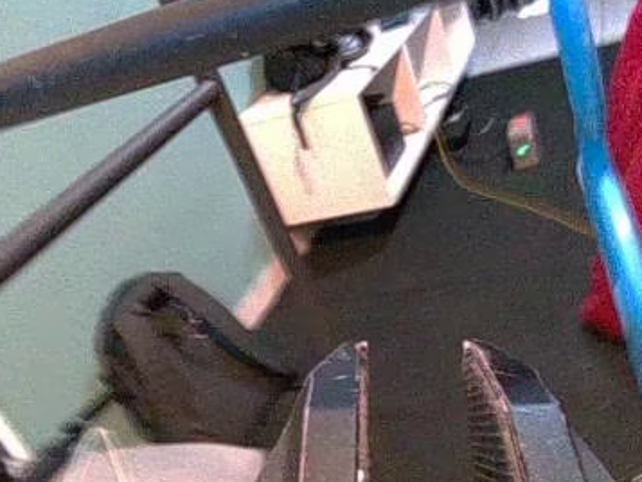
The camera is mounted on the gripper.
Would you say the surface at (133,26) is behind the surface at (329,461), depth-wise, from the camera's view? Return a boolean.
True
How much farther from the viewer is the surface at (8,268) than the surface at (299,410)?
232 millimetres
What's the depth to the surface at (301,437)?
81 millimetres
